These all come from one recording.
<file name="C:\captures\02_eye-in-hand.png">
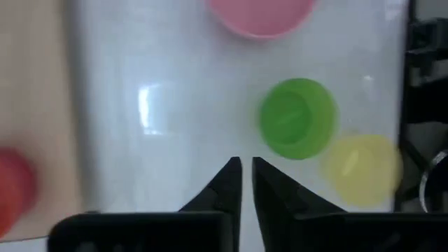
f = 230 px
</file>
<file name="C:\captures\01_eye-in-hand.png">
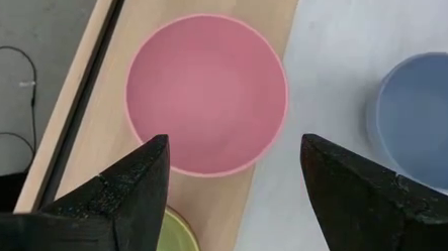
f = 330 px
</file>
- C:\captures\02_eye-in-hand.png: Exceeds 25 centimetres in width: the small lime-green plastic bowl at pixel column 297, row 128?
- Nope
